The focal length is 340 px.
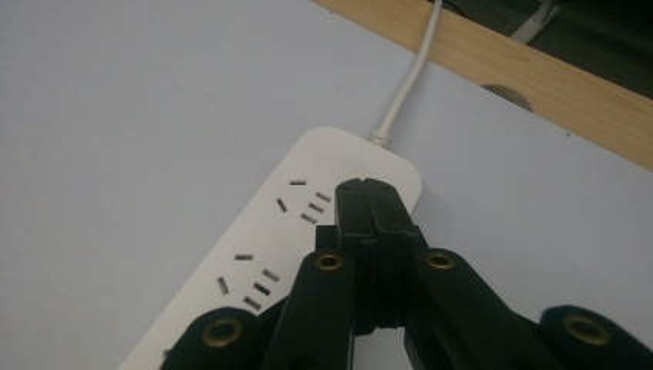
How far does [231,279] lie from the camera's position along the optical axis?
13.6 cm

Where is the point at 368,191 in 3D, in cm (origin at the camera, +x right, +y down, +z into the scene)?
(1.2, 0.2, 9.6)

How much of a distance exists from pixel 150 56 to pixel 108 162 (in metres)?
0.10

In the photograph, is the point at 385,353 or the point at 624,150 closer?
the point at 385,353

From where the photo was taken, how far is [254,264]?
139mm

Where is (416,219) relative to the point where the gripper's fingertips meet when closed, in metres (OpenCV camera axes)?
(0.042, 0.013, 0.074)

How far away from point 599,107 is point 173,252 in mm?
315

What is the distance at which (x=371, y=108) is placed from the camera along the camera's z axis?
227 millimetres

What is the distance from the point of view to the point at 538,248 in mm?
180

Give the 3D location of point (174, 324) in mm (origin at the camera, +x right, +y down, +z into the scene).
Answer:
(-58, 53, 127)

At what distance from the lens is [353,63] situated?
249 mm

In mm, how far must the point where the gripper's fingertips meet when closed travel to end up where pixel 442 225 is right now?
93

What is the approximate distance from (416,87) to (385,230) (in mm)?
189

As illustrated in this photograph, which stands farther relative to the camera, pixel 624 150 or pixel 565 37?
pixel 565 37

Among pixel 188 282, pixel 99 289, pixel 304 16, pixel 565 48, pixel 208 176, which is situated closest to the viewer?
pixel 188 282

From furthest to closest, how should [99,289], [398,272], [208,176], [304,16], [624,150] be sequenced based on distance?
[304,16] > [624,150] > [208,176] > [99,289] > [398,272]

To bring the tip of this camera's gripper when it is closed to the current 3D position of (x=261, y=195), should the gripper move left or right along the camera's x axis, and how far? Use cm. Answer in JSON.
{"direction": "left", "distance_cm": 3.9}

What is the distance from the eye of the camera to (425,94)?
0.765ft

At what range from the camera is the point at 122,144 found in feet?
0.68

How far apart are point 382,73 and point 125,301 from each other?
21.3 centimetres

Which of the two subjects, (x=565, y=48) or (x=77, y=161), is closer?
(x=77, y=161)

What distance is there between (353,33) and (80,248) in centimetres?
23.5

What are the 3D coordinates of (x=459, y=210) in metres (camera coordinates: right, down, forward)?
(0.076, 0.015, 0.190)

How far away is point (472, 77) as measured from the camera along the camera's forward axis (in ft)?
0.88

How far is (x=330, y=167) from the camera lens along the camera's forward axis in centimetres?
16.4

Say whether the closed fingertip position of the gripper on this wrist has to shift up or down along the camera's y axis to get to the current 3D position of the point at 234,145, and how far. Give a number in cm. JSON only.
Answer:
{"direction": "up", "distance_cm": 3.1}

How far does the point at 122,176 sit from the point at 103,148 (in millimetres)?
26
